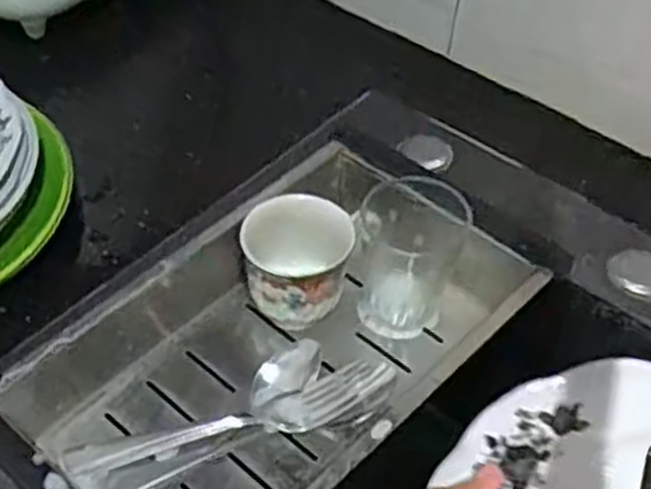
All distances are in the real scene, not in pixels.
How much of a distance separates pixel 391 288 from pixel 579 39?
248 mm

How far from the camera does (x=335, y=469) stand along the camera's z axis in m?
0.461

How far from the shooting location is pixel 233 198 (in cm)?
61.8

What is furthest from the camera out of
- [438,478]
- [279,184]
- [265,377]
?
[279,184]

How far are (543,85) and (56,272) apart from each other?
0.399 m

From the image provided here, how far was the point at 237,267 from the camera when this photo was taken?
23.58 inches

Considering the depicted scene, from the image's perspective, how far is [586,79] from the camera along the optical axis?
671mm

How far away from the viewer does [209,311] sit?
59.1 cm

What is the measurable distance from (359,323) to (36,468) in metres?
0.249

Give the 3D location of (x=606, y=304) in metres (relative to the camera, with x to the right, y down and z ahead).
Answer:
(0.186, 0.042, 0.566)

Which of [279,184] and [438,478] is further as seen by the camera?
[279,184]

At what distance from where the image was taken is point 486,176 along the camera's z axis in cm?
63.8

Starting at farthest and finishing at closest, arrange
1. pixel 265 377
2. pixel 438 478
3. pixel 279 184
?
pixel 279 184 > pixel 265 377 > pixel 438 478

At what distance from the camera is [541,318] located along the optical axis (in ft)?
2.177

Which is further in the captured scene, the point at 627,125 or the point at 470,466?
the point at 627,125

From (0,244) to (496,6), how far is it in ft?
1.342

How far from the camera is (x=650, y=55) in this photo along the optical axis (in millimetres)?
641

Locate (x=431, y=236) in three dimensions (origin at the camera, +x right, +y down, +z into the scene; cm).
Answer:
(7.4, -0.4, 59.5)

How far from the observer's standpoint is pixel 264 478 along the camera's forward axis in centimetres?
50.6

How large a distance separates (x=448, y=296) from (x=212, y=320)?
0.551 ft

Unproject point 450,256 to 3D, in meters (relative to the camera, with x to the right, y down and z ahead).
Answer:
(0.087, 0.010, 0.593)

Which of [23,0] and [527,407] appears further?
[23,0]

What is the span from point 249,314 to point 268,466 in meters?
0.122
